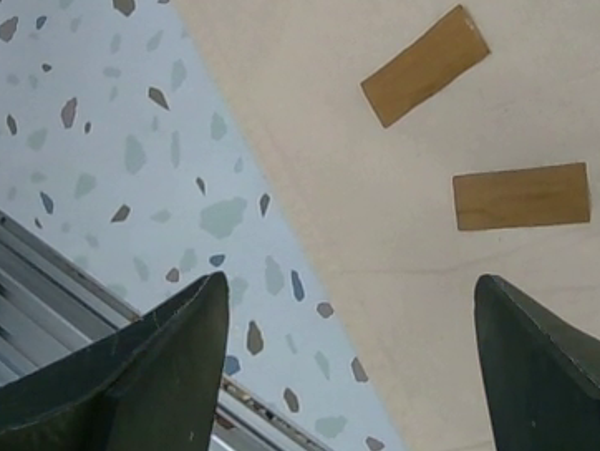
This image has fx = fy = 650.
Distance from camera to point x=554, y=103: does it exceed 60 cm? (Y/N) N
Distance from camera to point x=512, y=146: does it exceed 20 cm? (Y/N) Y
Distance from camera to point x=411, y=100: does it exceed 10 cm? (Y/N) Y
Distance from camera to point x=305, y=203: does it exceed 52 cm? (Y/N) N
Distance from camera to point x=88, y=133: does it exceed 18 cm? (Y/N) Y
